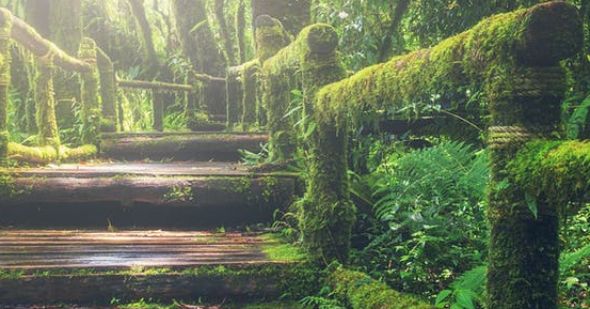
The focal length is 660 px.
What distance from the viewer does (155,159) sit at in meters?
7.59

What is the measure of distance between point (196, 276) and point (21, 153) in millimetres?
2681

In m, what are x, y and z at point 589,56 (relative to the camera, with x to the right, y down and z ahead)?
(2.12, -0.74, 5.21)

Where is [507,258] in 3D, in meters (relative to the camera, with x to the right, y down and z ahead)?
(0.64, 0.31, 2.21)

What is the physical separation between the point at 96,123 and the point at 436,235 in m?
4.86

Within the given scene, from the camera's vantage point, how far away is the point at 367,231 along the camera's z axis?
4756mm

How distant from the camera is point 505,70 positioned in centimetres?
222

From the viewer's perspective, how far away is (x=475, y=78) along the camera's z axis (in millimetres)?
2419

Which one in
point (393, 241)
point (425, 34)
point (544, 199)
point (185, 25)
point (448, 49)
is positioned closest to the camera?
point (544, 199)

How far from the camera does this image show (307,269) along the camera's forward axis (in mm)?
3940

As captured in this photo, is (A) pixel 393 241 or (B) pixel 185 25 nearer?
(A) pixel 393 241

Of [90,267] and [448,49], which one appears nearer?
[448,49]

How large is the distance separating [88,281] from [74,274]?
0.09m

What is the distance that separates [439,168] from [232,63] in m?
12.0

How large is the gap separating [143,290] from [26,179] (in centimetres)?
179

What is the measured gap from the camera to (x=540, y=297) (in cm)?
219

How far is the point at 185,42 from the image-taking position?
13228 mm

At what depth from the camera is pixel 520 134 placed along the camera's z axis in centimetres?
221

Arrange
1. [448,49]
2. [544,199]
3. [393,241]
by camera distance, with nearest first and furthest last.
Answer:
1. [544,199]
2. [448,49]
3. [393,241]

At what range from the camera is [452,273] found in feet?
13.6

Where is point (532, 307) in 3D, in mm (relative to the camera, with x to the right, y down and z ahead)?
(702, 455, 2189)

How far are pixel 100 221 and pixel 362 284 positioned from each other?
2.47m

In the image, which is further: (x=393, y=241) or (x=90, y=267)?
(x=393, y=241)
